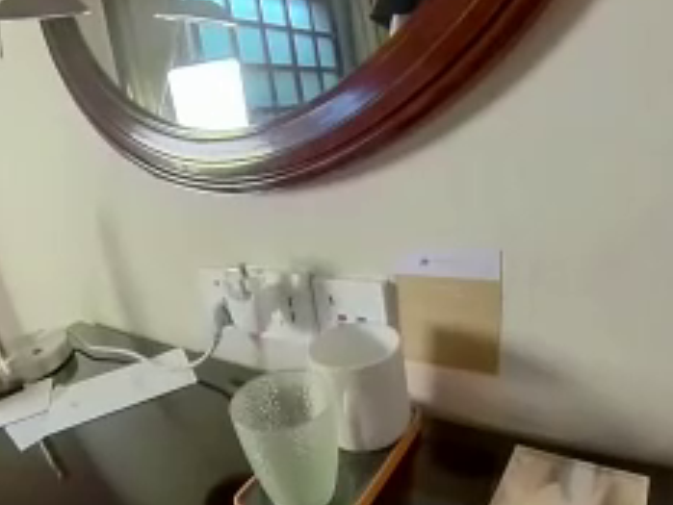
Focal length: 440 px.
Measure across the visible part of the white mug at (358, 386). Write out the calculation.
Real size: about 11.5 cm
Opposite edges: (348, 324), (369, 449)
Size in the image = sqrt((369 - 348)^2 + (449 - 324)^2) = 127 px
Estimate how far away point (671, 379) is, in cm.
27.6
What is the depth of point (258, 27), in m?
0.39
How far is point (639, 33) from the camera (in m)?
0.21
